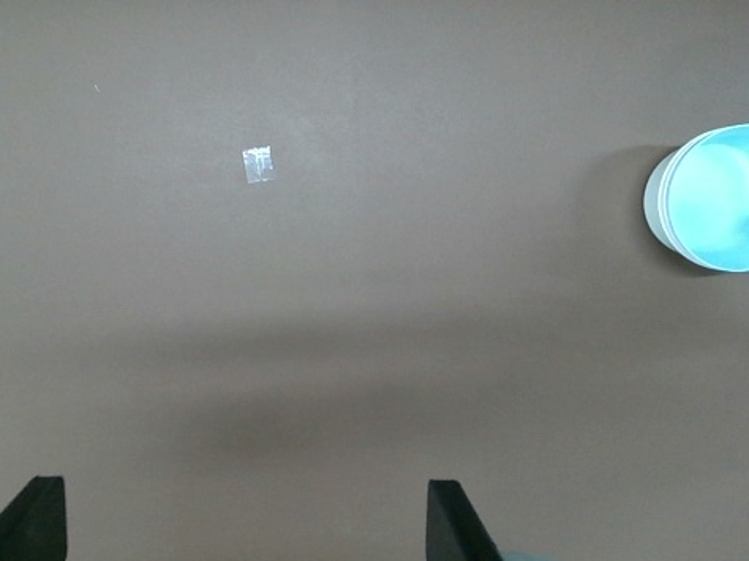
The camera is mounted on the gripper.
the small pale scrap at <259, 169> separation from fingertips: 41.5 centimetres
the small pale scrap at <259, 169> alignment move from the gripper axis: left by 1.6 centimetres / up by 10.9 centimetres
